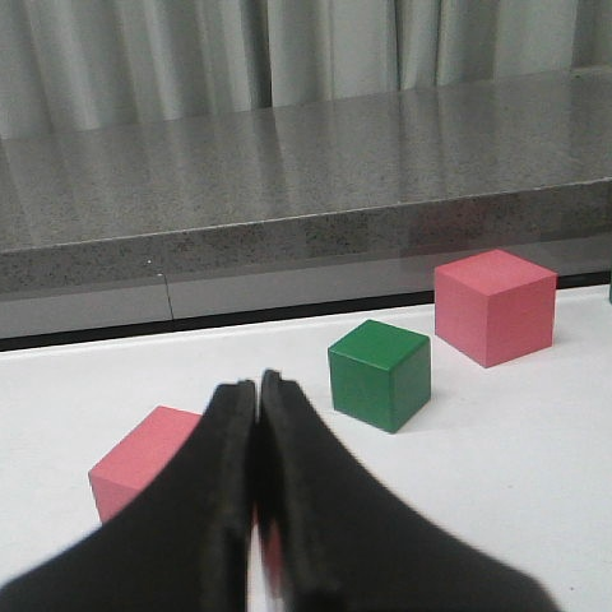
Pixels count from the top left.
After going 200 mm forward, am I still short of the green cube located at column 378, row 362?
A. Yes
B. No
A
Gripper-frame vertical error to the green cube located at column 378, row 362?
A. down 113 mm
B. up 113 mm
A
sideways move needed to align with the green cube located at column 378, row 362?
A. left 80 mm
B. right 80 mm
B
